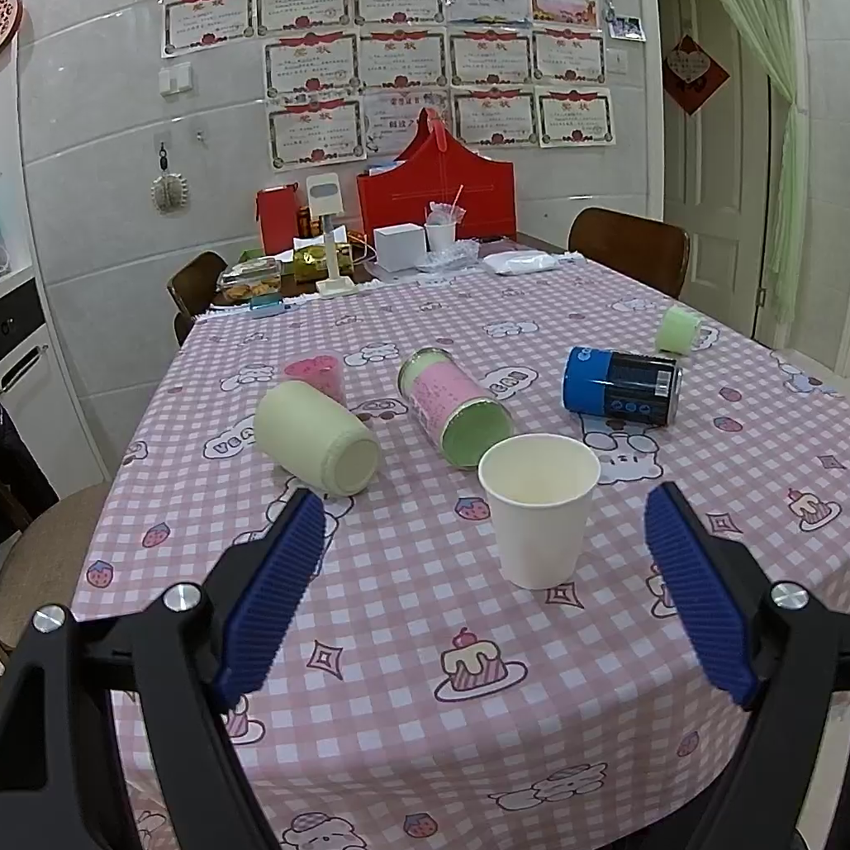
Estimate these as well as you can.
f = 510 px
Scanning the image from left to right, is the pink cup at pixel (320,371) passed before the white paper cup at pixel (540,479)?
Yes
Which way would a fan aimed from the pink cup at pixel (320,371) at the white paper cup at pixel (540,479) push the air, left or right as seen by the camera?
Right
